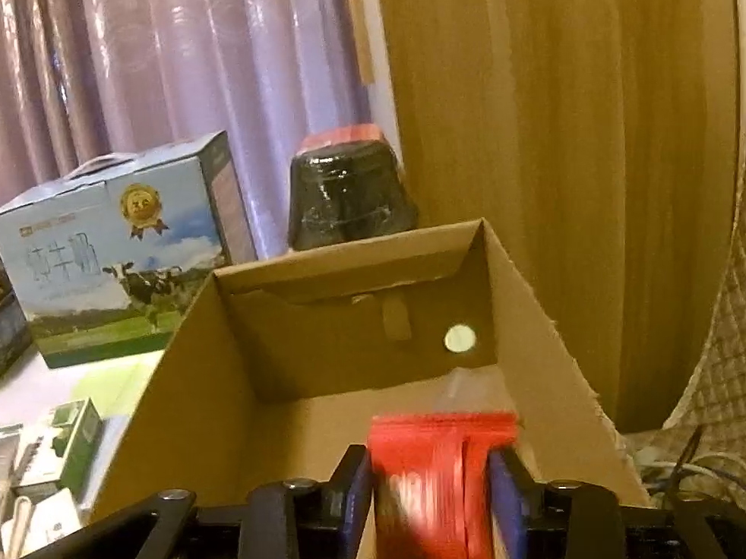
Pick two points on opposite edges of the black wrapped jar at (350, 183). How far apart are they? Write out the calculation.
Actual span ≈ 10.6 cm
Opposite edges: (288, 194), (402, 174)
Span in pixels = sqrt((402 - 288)^2 + (194 - 174)^2) = 116 px
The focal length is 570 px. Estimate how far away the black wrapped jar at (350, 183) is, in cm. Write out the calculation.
Depth = focal length * actual span / span in pixels = 570 * 10.6 / 116 = 52.1 cm
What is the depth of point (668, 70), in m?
0.671
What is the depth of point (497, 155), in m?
0.697
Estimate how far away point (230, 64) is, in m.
1.261
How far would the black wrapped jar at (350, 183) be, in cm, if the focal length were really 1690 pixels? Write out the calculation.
Depth = focal length * actual span / span in pixels = 1690 * 10.6 / 116 = 154.4 cm
